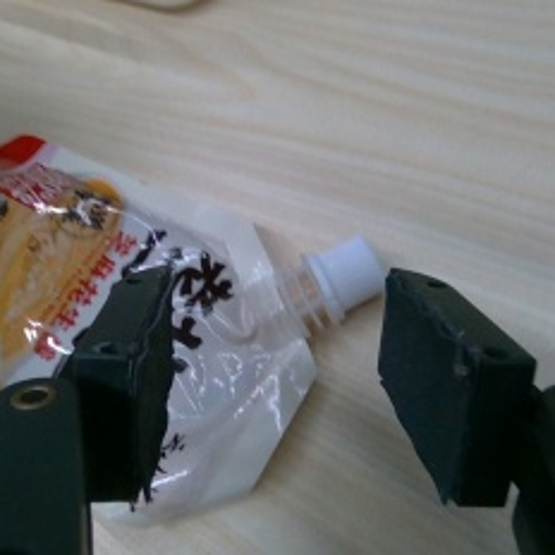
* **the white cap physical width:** 1.8 cm.
